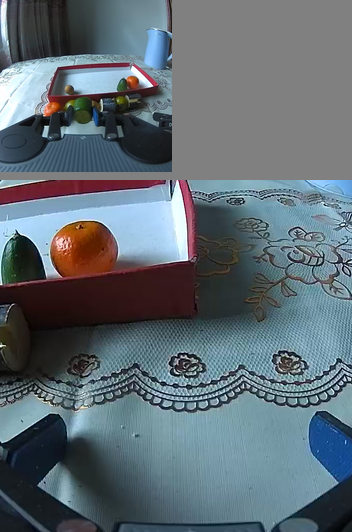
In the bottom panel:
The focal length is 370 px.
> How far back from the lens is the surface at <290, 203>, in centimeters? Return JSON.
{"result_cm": 34.5}
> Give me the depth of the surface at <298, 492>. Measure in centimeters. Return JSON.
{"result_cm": 13.5}
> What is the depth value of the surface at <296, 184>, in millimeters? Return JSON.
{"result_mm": 397}
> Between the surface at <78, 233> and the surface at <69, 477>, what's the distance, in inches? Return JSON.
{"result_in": 5.9}
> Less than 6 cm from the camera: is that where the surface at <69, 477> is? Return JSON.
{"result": false}
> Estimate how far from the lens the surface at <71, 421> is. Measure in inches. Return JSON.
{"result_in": 6.4}
